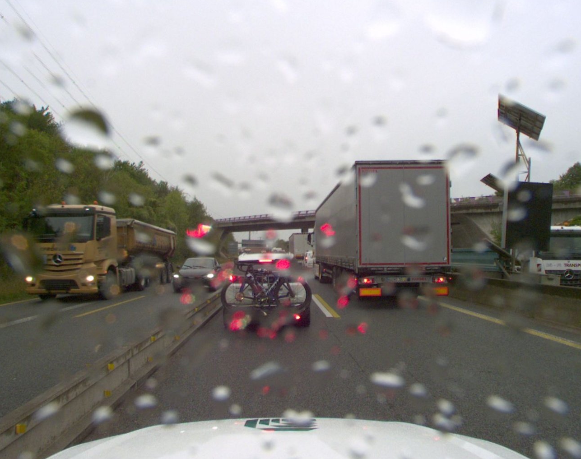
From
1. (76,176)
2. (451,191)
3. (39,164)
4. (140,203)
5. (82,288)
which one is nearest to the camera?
(451,191)

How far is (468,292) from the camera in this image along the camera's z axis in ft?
46.5

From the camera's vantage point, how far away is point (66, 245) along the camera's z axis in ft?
48.7

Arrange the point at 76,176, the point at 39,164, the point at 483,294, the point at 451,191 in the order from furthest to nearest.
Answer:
the point at 76,176 > the point at 39,164 > the point at 483,294 > the point at 451,191

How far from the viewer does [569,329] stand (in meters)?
8.61

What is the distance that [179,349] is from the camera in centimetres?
698

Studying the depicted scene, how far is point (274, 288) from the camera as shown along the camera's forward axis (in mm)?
8070

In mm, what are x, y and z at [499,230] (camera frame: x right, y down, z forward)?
(5314, 58, 11368)

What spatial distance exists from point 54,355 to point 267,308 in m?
3.52

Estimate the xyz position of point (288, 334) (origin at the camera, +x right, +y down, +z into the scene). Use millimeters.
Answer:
(-47, 1900, 7874)

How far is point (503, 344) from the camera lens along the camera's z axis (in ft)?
23.9

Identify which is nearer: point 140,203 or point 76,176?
point 76,176

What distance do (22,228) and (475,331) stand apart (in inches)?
886

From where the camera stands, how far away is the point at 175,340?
22.9ft

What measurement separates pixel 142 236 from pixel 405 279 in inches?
473

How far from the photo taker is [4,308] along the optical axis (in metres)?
12.5

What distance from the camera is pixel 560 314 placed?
9472mm

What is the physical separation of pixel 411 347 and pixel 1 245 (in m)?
19.6

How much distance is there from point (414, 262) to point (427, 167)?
98.7 inches

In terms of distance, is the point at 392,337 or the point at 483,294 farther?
the point at 483,294

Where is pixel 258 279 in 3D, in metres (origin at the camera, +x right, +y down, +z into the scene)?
(-0.60, 0.92, 8.02)

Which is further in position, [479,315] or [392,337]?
[479,315]

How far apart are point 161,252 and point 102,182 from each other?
19698 millimetres
